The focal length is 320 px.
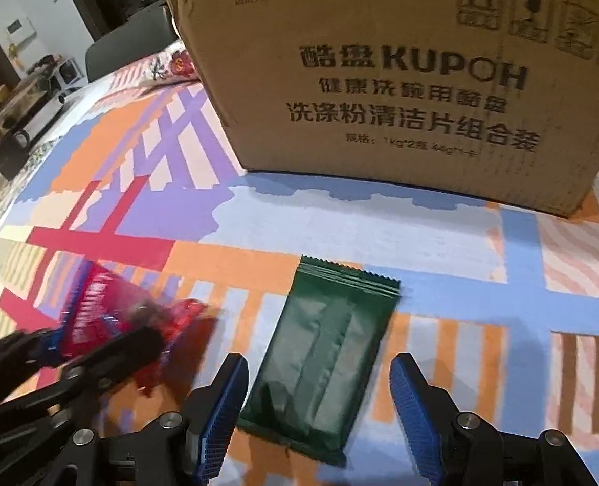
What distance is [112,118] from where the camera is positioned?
40.8 centimetres

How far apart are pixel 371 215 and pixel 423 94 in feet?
0.26

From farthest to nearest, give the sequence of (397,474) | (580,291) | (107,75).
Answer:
(107,75) > (580,291) > (397,474)

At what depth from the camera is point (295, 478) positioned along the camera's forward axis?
11.2 centimetres

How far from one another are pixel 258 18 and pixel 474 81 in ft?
0.33

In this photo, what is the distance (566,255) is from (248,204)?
0.21m

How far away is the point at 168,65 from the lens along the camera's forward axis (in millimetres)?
366

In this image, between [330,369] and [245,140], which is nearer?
[330,369]

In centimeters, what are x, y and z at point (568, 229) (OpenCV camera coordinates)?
(16.8, -1.4, 14.5)

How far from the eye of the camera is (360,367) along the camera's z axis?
0.419ft

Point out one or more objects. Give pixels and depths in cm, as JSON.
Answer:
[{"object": "patterned tablecloth", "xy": [570, 255], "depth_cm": 13.6}, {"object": "green packet", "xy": [322, 357], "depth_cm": 13.3}, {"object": "cardboard box", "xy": [417, 76], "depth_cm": 12.2}, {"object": "red packet", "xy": [110, 311], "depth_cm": 13.1}]

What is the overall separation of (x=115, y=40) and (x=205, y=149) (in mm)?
834

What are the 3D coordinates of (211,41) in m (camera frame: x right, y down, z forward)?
(-0.047, -0.106, 0.137)

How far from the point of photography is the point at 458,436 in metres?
0.06

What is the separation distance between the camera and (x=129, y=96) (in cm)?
44.5

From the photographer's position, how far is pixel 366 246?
172mm

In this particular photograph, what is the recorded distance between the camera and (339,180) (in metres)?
0.20

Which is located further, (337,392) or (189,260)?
(189,260)
